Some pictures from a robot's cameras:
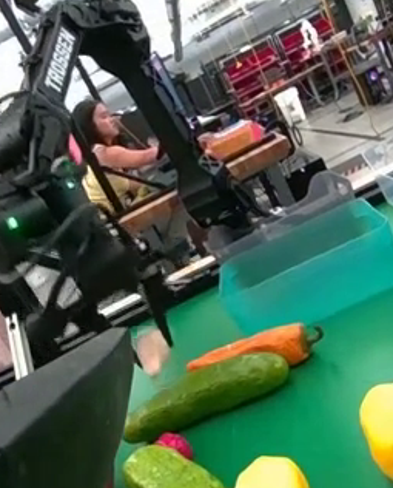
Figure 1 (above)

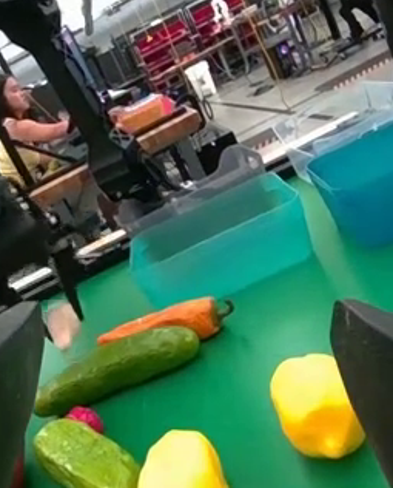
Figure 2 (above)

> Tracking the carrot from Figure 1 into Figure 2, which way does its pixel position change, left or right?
left
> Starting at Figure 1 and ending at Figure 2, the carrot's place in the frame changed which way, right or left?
left
